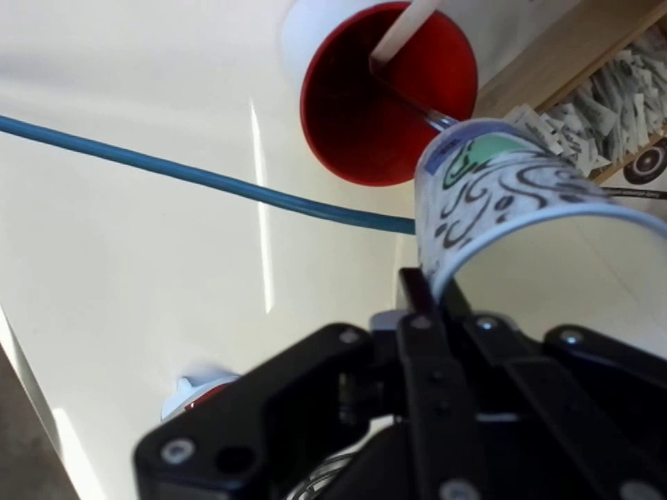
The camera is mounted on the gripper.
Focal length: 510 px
Measured from the camera, the spot at (568, 205) is 14 cm away.
The paper cup at (495, 183) has a depth from the camera of 16 cm.
The actual distance between the spot at (308, 253) and the paper cup at (495, 183) is close to 28 cm.
Out of the spot at (308, 253) and the spot at (154, 25), closest to the camera is the spot at (154, 25).
The spot at (327, 338) and the spot at (68, 363) differ in depth, and the closer of them is the spot at (327, 338).
In camera coordinates, the spot at (585, 244) has a depth of 19 cm.
The z-distance from the camera to the spot at (299, 205) is 27 cm.
